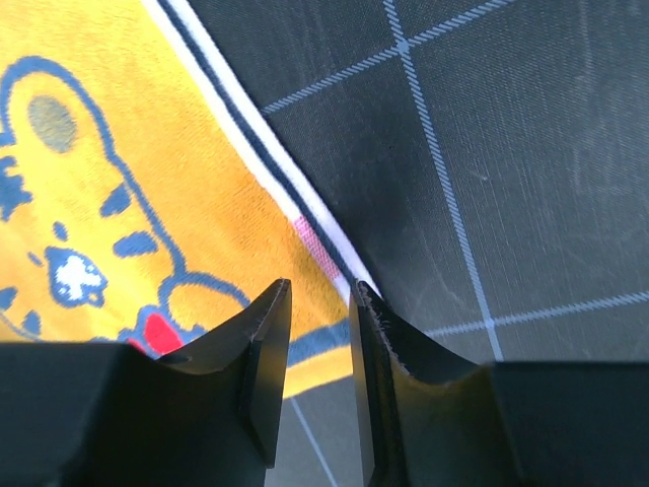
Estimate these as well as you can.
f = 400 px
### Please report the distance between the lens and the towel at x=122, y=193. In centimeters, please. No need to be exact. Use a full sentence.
From the viewpoint of this photo, the towel at x=122, y=193 is 18 cm away.

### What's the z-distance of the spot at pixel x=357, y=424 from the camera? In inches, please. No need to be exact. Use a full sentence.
The spot at pixel x=357, y=424 sits 8 in from the camera.

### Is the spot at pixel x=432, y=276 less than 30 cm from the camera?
Yes

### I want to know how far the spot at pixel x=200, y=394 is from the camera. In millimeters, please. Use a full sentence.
The spot at pixel x=200, y=394 is at a depth of 47 mm.

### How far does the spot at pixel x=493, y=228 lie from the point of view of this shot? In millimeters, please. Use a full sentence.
From where the picture was taken, the spot at pixel x=493, y=228 is about 145 mm away.

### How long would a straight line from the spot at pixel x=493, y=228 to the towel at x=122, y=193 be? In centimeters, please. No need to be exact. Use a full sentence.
The estimated distance from the towel at x=122, y=193 to the spot at pixel x=493, y=228 is 16 cm.

